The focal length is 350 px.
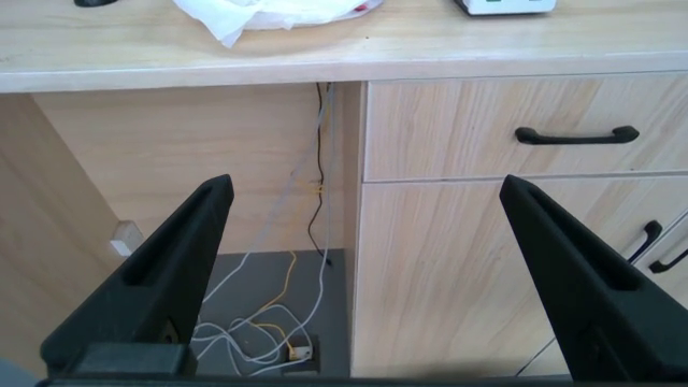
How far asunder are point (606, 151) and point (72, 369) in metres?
0.524

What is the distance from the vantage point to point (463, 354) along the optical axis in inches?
32.66

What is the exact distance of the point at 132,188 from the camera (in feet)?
3.552

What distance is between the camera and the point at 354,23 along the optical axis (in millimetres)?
368

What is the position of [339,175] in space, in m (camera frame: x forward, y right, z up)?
(1.050, -0.010, 0.073)

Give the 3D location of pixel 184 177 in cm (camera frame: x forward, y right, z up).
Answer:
(105.1, -47.1, 6.8)

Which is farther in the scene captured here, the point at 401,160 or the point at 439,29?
the point at 401,160

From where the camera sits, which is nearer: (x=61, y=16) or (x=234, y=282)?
(x=61, y=16)

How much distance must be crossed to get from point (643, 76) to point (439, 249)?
312 mm

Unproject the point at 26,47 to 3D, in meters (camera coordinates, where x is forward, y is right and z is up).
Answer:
(0.357, -0.320, 0.155)

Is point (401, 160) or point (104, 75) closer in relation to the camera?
point (104, 75)

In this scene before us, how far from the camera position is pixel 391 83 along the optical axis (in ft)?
1.108

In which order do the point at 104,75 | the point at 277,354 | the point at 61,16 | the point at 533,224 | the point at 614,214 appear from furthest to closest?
the point at 277,354, the point at 614,214, the point at 61,16, the point at 104,75, the point at 533,224

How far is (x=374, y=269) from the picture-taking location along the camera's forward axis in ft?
1.842

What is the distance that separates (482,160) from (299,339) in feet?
2.914

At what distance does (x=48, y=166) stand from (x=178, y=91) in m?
0.397

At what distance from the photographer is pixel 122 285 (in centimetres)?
8.1

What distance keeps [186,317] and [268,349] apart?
1.100 meters

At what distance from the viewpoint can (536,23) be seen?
1.179 ft

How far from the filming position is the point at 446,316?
0.679 metres

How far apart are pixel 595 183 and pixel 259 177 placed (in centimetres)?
82.6

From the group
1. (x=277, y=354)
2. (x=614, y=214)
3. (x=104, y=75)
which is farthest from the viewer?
(x=277, y=354)

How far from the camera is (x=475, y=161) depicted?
42.5 cm
